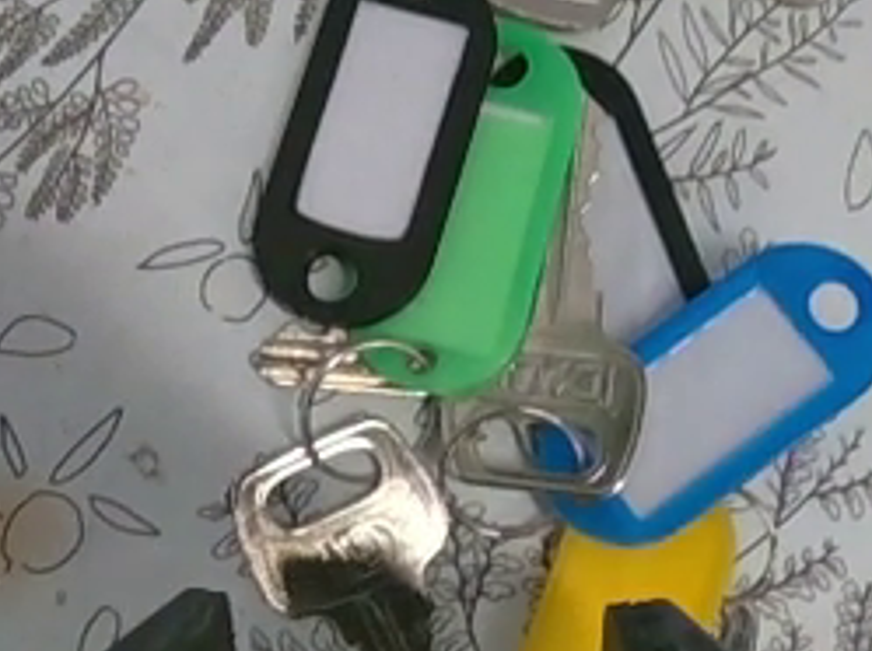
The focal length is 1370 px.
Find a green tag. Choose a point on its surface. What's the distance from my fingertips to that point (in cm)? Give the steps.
Where the fingertips would meet: pixel (407, 626), depth ≈ 14.9 cm
Green tag: pixel (471, 316), depth ≈ 16.6 cm
Ahead = object depth - fingertip depth = 16.6 - 14.9 = 1.7 cm
Right of the fingertips ≈ 0.7 cm
Down from the fingertips ≈ -3.6 cm
Distance = √(ahead² + right² + down²) = √(1.7² + 0.7² + (-3.6)²) = 4.0 cm
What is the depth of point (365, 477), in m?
0.168
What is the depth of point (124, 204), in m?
0.163
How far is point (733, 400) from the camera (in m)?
0.168
